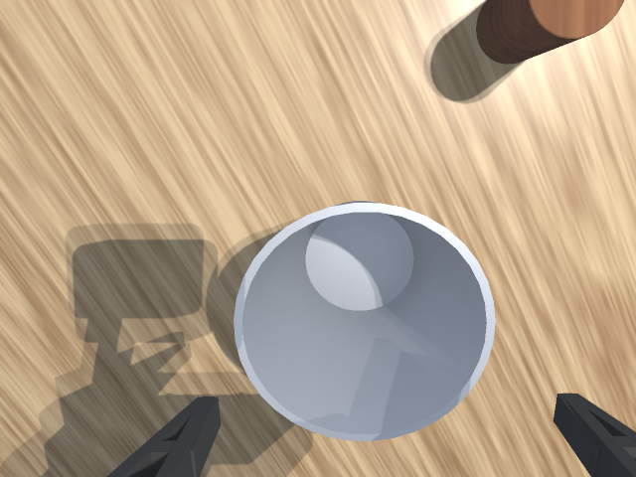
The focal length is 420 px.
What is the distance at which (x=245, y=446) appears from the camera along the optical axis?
0.263 m

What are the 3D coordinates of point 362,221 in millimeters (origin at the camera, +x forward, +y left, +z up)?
(216, -23, 9)

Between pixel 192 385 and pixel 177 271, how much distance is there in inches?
2.78

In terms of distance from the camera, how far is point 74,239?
236 millimetres

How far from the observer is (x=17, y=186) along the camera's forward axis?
0.230 meters

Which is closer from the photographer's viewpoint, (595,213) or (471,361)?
(471,361)

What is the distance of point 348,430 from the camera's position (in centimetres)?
15.7

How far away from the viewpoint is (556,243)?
0.215 metres

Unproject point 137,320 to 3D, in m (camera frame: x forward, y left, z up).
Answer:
(0.245, 0.101, -0.046)

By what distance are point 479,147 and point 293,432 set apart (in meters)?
0.197

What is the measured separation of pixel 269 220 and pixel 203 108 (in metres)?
0.064

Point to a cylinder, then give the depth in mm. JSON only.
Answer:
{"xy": [538, 25], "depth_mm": 138}

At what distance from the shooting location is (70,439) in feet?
0.886

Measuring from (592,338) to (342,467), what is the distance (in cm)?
16.9

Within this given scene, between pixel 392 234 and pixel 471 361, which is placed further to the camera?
pixel 392 234

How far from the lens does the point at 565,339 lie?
0.750 feet

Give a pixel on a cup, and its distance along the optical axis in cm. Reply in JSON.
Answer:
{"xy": [364, 321], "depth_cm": 22.0}

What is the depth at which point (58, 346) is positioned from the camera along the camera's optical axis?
0.831 ft

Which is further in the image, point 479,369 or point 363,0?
point 363,0
